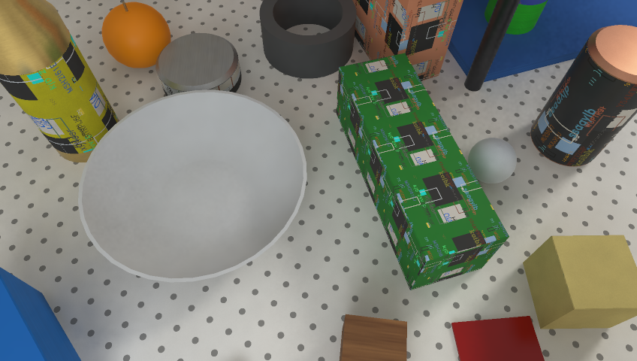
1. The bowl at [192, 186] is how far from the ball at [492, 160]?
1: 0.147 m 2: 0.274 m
2
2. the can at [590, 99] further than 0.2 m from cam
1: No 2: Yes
2
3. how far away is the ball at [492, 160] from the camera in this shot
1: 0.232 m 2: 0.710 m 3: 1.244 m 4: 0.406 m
4
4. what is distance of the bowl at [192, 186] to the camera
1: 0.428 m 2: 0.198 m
1
